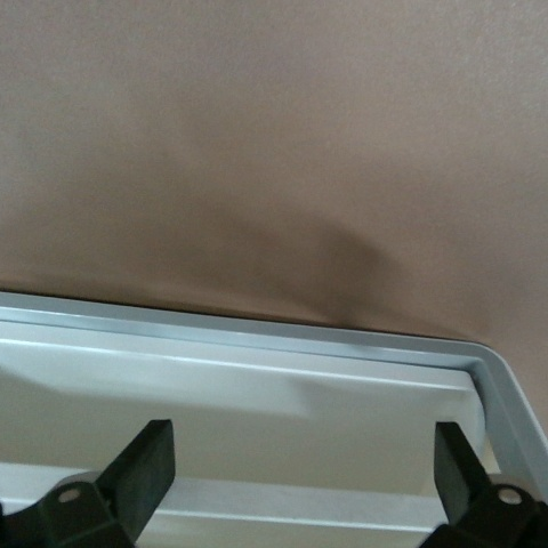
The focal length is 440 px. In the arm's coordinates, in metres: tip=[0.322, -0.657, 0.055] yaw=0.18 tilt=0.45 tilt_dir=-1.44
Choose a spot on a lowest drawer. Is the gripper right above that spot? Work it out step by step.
Lowest drawer: pixel (250, 405)
Spot straight below the gripper: (304, 446)
Error right in the picture ~ -0.029 m
Error up in the picture ~ -0.021 m (measured parallel to the ground, though from here the point appears above the landing spot)
Picture right, in the arm's axes = (cos(yaw), sin(yaw)) = (cos(0.18), sin(0.18)) = (0.984, 0.179)
Picture up, in the arm's axes = (-sin(yaw), cos(yaw)) = (-0.179, 0.984)
Move = error right * picture right + error up * picture up = -0.029 * (0.984, 0.179) + (-0.021) * (-0.179, 0.984) = (-0.025, -0.026) m
New position = tip + move = (0.322, -0.657) + (-0.025, -0.026) = (0.297, -0.683) m
Length of the move = sqrt((-0.025)**2 + (-0.026)**2) = 0.036 m
Lined up (within 0.02 m)? 0.036 >= 0.02, so no
